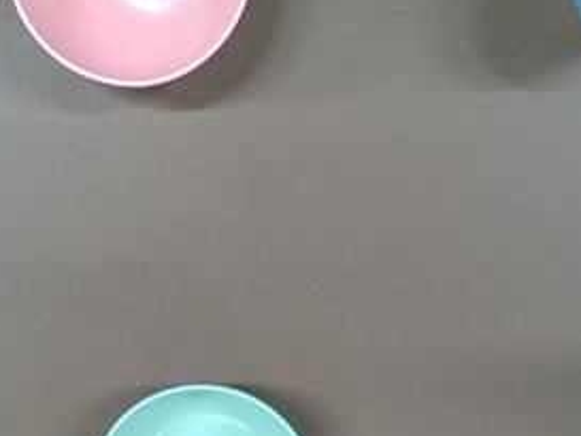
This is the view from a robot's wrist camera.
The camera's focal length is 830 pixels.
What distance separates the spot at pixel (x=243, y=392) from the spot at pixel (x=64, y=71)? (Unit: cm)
~23.0 centimeters

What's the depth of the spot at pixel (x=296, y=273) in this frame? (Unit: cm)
52.3 centimeters.

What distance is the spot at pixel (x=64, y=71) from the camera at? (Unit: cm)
Around 51.6 centimeters.

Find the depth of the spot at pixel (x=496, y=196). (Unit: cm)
About 52.2 centimeters.

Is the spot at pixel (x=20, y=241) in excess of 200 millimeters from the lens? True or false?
True

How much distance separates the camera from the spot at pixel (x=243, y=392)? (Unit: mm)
Its depth is about 527 millimeters.

